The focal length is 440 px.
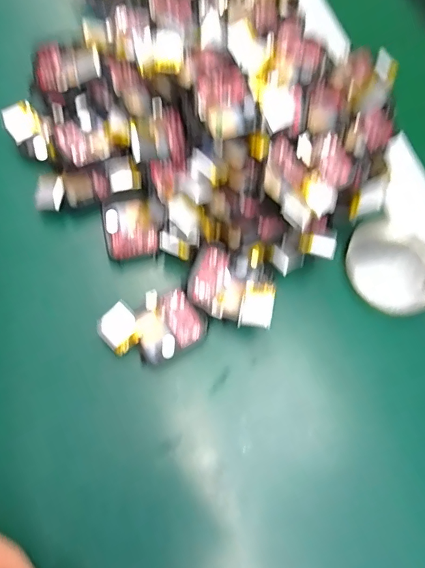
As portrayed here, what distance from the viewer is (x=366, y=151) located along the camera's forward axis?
31.2cm

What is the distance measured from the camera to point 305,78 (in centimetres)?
29.7

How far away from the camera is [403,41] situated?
4.991ft

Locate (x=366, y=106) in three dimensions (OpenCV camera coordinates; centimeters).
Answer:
(10.3, -11.9, 29.3)

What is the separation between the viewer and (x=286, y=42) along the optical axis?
0.964 ft

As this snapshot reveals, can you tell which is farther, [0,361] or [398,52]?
[398,52]

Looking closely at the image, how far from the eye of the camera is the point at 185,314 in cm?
27.2

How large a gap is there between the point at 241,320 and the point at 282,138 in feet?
0.387

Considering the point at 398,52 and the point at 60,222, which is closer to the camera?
the point at 60,222

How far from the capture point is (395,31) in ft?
5.037

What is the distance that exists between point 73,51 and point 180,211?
15.9 centimetres

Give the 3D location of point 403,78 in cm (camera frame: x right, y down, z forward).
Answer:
(68.0, -73.1, 155.9)

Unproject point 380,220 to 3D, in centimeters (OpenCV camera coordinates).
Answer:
(11.9, -4.5, 31.0)

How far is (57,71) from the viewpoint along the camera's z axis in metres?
0.315

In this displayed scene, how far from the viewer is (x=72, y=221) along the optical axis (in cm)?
30.5

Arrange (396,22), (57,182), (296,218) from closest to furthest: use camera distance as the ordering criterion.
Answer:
(296,218) < (57,182) < (396,22)

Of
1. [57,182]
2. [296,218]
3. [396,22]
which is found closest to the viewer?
[296,218]

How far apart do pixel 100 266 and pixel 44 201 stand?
0.056 m

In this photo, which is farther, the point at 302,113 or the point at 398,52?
the point at 398,52

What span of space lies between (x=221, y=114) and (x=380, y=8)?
167.5cm

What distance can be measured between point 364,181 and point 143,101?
15.6cm

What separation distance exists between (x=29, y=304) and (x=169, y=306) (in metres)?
0.093

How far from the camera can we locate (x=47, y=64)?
0.318m
